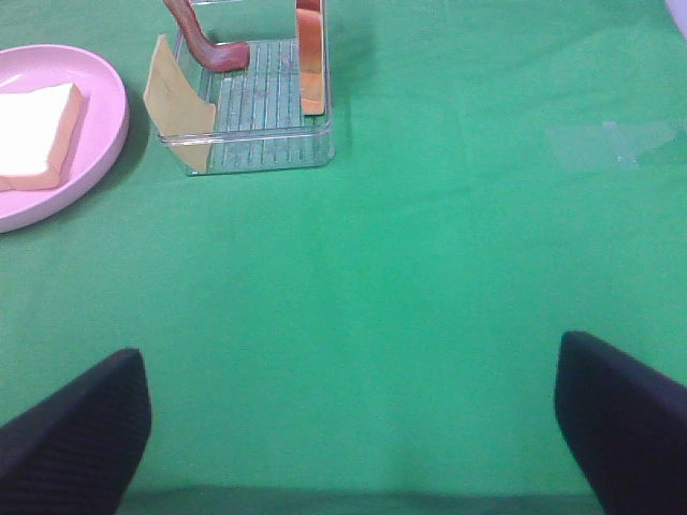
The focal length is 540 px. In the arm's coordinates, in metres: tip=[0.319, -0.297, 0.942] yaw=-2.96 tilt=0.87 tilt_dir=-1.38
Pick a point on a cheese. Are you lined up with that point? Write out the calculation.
Cheese: pixel (39, 118)
Going straight down, the gripper lands at: (335, 473)
Error right in the picture: about -0.246 m
Error up in the picture: about 0.274 m
Picture right, in the arm's axes = (cos(yaw), sin(yaw)) = (cos(-2.96), sin(-2.96)) = (-0.984, -0.181)
Picture up, in the arm's axes = (-sin(yaw), cos(yaw)) = (0.181, -0.984)
Move = error right * picture right + error up * picture up = -0.246 * (-0.984, -0.181) + 0.274 * (0.181, -0.984) = (0.292, -0.225) m
New position = tip + move = (0.319, -0.297) + (0.292, -0.225) = (0.611, -0.522) m
Length of the move = sqrt(0.292^2 + (-0.225)^2) = 0.369 m
Lined up (within 0.02 m)? 0.369 >= 0.02, so no
